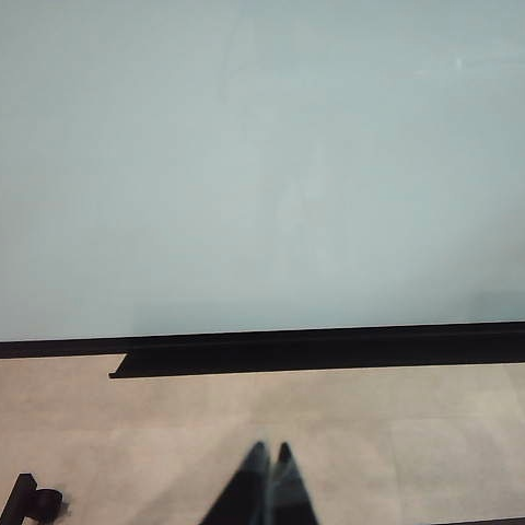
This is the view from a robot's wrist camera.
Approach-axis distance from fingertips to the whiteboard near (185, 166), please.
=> Approximately 34.9 cm
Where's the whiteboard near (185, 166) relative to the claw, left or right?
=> Left
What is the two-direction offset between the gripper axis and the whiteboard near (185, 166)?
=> 10.8 cm to the left, 5.5 cm down
